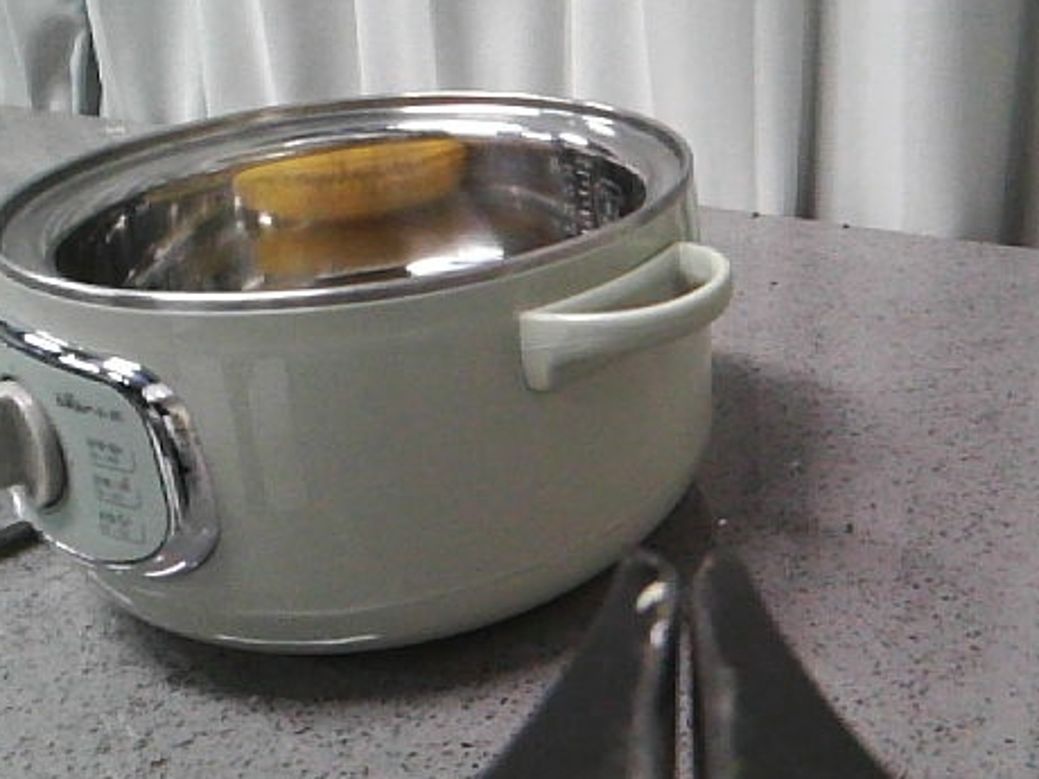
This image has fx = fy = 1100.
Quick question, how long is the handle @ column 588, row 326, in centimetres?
6.5 cm
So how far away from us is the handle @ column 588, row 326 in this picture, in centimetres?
31.1 cm
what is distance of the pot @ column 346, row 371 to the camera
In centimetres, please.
30.4 cm
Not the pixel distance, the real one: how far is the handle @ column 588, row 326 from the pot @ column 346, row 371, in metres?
0.067 m
